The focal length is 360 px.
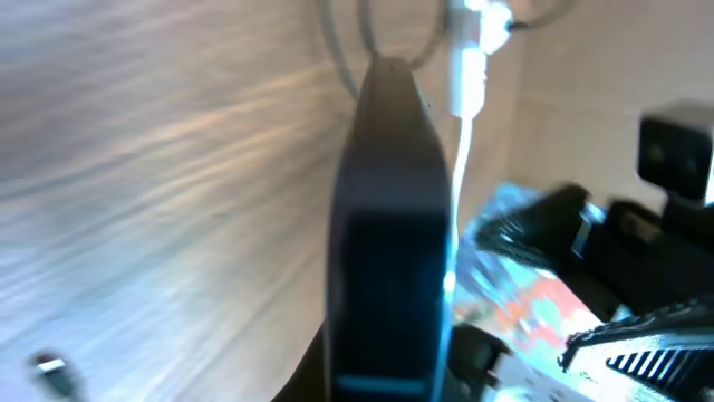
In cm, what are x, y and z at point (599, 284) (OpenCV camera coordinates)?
(15.5, 5.3, 23.0)

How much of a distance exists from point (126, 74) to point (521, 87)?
795 mm

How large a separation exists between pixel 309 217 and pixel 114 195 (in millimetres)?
168

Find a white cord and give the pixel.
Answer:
[466,123]

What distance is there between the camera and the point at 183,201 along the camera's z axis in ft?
0.765

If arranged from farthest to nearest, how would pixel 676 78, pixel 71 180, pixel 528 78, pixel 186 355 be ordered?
pixel 528 78 > pixel 676 78 > pixel 186 355 > pixel 71 180

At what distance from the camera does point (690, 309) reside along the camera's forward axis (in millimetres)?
145

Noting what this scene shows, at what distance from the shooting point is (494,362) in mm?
437

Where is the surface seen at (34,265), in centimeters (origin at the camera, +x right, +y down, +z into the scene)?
(-16.1, 3.1, 17.8)

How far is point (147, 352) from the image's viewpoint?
244 millimetres

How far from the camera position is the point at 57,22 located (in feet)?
0.524

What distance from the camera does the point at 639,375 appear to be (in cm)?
15.6

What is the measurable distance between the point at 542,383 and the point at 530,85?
0.608m

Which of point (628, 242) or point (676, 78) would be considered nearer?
point (628, 242)

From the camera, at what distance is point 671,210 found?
20.3 centimetres

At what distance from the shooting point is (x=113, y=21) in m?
0.176

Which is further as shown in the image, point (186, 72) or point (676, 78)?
point (676, 78)

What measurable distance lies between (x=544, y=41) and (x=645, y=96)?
0.211 metres
